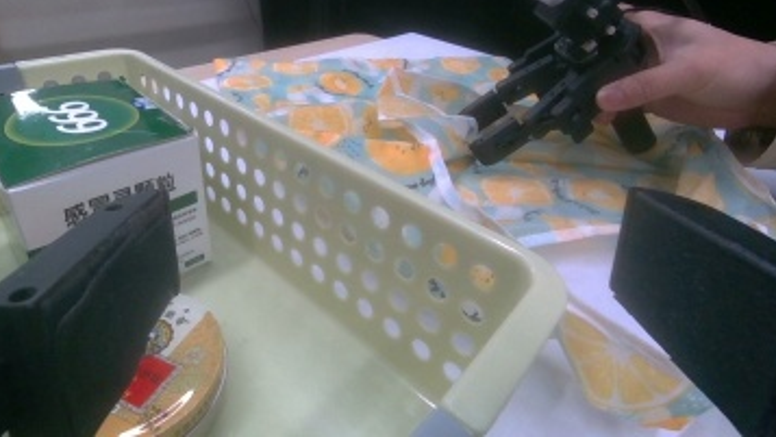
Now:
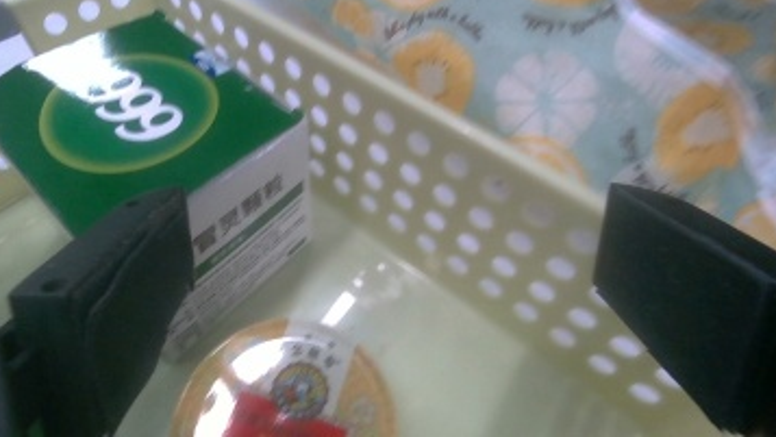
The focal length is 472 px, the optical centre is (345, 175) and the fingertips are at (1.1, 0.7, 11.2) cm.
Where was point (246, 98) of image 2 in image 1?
[159, 121]
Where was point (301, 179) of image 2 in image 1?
[194, 188]
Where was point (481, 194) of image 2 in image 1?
[319, 194]
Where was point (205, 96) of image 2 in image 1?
[129, 117]
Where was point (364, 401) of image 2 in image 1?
[198, 349]
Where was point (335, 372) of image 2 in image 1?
[183, 328]
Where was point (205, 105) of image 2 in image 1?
[126, 121]
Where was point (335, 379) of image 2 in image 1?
[181, 332]
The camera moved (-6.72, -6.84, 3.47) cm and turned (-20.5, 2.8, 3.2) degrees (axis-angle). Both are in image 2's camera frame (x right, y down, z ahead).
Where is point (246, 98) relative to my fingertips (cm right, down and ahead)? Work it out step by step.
Match in image 1: (159, 121)
Lens distortion: small
With the camera's turn undone = (159, 121) rotated by (20.5, -2.8, -3.2) degrees = (101, -56)
Disparity in y = -56 - 98 = -154 px
Pixels from centre = -56 - 175 = -231 px
Depth = (focal length · move down - pixels from centre · move ahead) / disparity = (472 · (-6.84) - (-231) · 3.47) / (-154) = (-3228.48 - (-801.57)) / (-154) = -2426.91 / (-154) = 15.8 cm
Right of the camera = (x - centre x) · depth / focal length = (246 - 345) · 15.8 / 472 = -3.3 cm
Down from the camera = (y - centre y) · depth / focal length = (98 - 175) · 15.8 / 472 = -2.6 cm
From the fingertips = (right, down, depth) - fingertips = (-3.3, -2.6, 15.8) - (1.1, 0.7, 11.2) = (-4.4, -3.3, 4.6) cm
If I closed now, would that point be between the fingertips? no
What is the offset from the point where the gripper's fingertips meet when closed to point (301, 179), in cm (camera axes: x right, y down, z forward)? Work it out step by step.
Match in image 1: (194, 188)
Lens distortion: small
With the camera's turn undone = (194, 188) rotated by (20.5, -2.8, -3.2) degrees = (155, 22)
Disparity in y = 22 - 179 = -157 px
Pixels from centre = 22 - 175 = -153 px
Depth = (focal length · move down - pixels from centre · move ahead) / disparity = (472 · (-6.84) - (-153) · 3.47) / (-157) = (-3228.48 - (-530.91)) / (-157) = -2697.57 / (-157) = 17.2 cm
Right of the camera = (x - centre x) · depth / focal length = (301 - 345) · 17.2 / 472 = -1.6 cm
Down from the camera = (y - centre y) · depth / focal length = (179 - 175) · 17.2 / 472 = 0.1 cm
From the fingertips = (right, down, depth) - fingertips = (-1.6, 0.1, 17.2) - (1.1, 0.7, 11.2) = (-2.7, -0.6, 6.0) cm
If I closed now, would that point be between the fingertips? no
